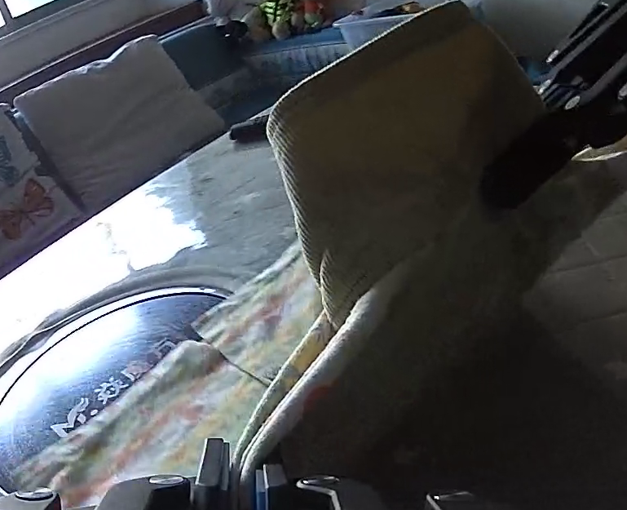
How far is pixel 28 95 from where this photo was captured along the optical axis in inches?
72.58

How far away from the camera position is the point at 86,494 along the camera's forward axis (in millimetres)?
305

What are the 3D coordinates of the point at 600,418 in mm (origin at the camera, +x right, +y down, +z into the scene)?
(145, 78, 273)

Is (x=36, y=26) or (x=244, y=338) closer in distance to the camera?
(x=244, y=338)

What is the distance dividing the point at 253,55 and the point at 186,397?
2.154 m

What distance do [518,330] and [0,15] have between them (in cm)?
293.6

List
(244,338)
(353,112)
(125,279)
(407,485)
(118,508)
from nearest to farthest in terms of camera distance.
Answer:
(118,508) < (353,112) < (407,485) < (244,338) < (125,279)

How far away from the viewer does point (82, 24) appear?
8.766 feet

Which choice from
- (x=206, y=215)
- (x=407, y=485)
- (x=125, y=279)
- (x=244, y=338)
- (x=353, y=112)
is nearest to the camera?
(x=353, y=112)

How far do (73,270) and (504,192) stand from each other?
521 millimetres

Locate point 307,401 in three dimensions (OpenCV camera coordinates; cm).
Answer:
(-0.1, 4.0, 16.5)

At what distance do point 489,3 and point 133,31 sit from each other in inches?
61.48

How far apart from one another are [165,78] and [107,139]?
1.077 feet

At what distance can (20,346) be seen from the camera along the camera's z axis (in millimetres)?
492

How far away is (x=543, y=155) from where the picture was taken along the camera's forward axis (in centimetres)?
19.5

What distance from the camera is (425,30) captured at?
0.192m

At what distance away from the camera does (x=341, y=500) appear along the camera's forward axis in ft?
0.318

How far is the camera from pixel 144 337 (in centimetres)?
45.3

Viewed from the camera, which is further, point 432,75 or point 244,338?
point 244,338

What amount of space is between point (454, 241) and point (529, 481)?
0.430 feet

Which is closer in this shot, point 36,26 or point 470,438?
point 470,438

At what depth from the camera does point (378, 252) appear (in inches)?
7.43

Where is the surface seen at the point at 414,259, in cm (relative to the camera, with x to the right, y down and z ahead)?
(3.2, 0.1, 19.3)
